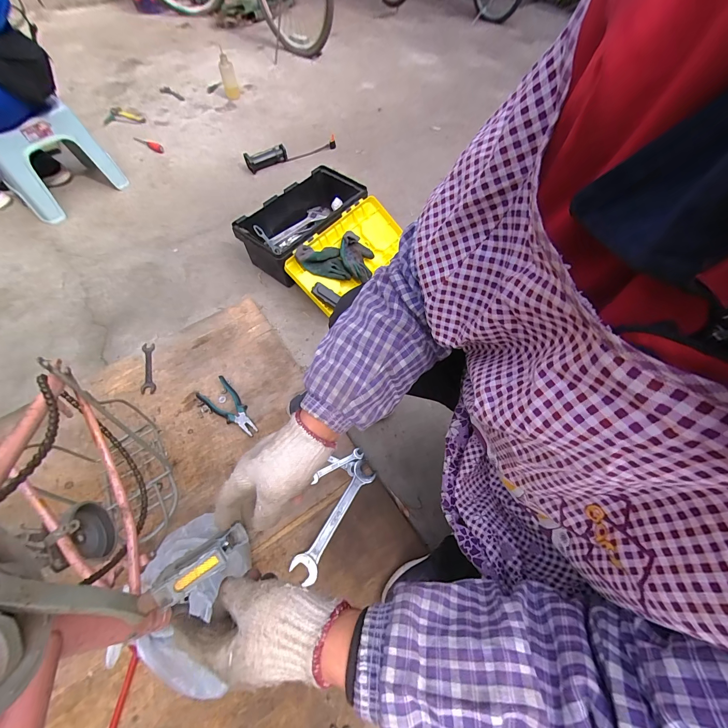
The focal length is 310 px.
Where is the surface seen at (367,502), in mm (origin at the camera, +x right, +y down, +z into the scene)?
(9, 327, 729)

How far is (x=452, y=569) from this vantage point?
60.9 cm

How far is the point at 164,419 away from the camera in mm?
810

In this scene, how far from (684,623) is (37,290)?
1573 millimetres

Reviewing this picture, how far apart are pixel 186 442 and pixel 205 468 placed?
0.089 metres

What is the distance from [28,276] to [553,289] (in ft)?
5.143

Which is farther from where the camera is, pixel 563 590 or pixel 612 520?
pixel 563 590

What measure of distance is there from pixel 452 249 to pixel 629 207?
114mm

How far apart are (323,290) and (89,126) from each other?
147.3cm

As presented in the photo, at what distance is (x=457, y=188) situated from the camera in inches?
9.22

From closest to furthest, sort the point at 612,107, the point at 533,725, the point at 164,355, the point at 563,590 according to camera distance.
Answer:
1. the point at 612,107
2. the point at 533,725
3. the point at 563,590
4. the point at 164,355

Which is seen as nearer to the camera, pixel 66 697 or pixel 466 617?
pixel 466 617

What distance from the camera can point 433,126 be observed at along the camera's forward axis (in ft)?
5.350

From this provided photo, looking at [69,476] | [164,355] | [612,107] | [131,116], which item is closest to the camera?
[612,107]

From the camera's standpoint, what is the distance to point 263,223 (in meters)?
1.062

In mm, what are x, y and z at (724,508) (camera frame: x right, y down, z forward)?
(171, 68, 146)

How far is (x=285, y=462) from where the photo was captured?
31.4 centimetres

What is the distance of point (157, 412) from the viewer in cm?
81.7

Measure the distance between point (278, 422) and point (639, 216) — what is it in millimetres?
789

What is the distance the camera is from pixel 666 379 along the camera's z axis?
122mm

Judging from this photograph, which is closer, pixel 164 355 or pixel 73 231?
pixel 164 355

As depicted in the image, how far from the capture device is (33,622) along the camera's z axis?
9.29 inches

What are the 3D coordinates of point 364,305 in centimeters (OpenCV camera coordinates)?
(0.1, -6.3, 33.2)
